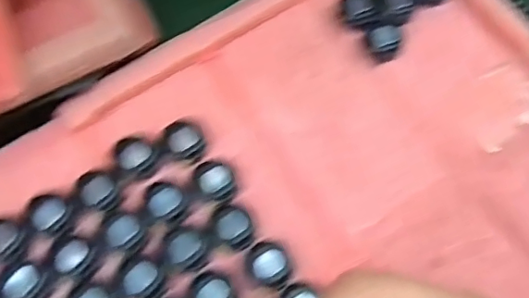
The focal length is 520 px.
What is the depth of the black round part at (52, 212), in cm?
32.0
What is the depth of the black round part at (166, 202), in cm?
32.4
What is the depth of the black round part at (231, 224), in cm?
31.7
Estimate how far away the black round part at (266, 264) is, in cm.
30.9
